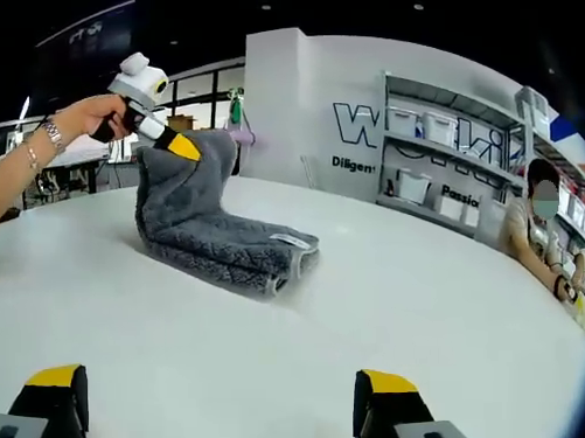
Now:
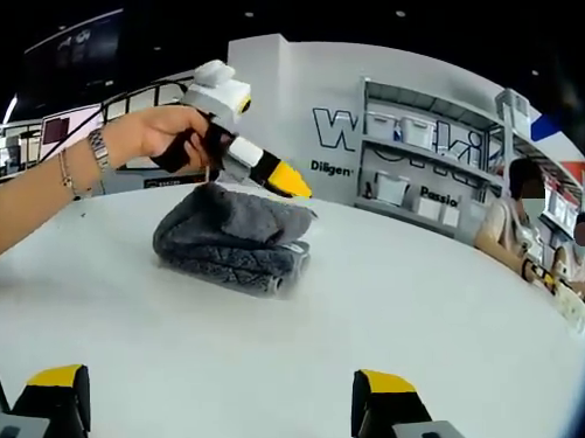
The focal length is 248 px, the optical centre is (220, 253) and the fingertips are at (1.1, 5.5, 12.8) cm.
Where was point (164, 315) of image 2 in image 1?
[159, 312]
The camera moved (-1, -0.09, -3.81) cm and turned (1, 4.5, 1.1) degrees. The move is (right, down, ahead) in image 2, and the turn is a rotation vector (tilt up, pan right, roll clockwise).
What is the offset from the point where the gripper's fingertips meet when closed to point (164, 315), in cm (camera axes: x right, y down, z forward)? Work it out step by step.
In image 1: (159, 312)
Lens distortion: small
Corrected for the turn = (159, 312) rotated by (-1, -4.5, -1.1) degrees = (139, 319)
Shift in x = 139 − 164 = -25 px
Pixels from centre = 139 − 220 = -81 px
Depth = (focal length × move right − pixels from centre × move ahead) ÷ shift = (248 × (-1) − (-81) × (-3.81)) ÷ (-25) = (-248 − 308.61) ÷ (-25) = -556.61 ÷ (-25) = 22.3 cm
Right of the camera ≈ -5.3 cm
Down from the camera ≈ 5.9 cm
From the fingertips = (right, down, depth) − fingertips = (-5.3, 5.9, 22.3) − (1.1, 5.5, 12.8) = (-6.4, 0.4, 9.5) cm
If I closed now, would that point be between the fingertips? no
